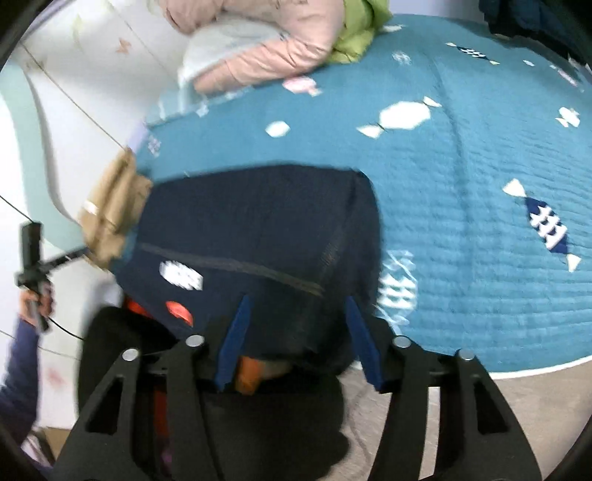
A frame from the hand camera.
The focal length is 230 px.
> Quick one: depth of the teal quilt located at (462,184)?
It's roughly 22.8 centimetres from the lens.
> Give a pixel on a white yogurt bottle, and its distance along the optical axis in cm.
I can't see the white yogurt bottle here.
